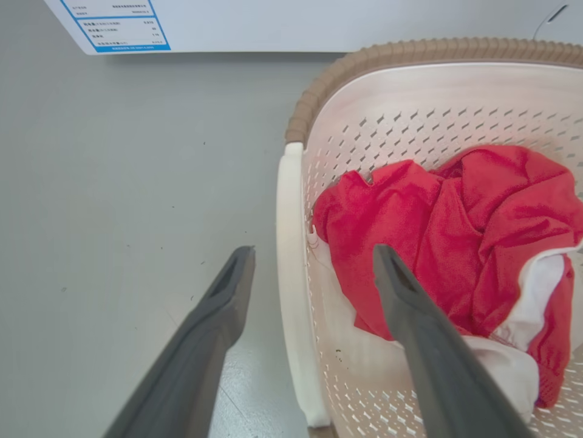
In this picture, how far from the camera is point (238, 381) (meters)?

About 0.250 m

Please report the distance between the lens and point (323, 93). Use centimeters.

About 15.6 cm

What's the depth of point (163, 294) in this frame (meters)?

About 0.268 m

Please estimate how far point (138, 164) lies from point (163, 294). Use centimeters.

About 12.3 cm

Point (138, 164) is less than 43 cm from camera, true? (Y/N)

Y

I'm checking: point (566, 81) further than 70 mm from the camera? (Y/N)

Y

